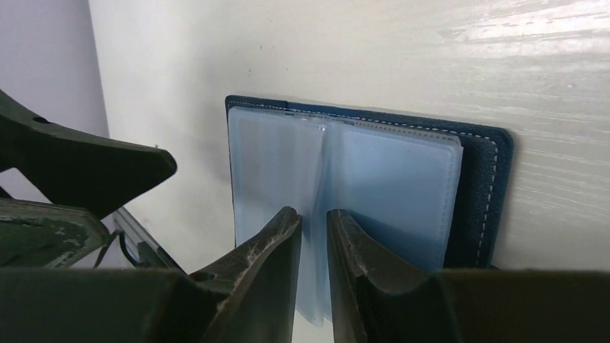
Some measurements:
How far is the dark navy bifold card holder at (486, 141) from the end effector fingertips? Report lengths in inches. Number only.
3.0
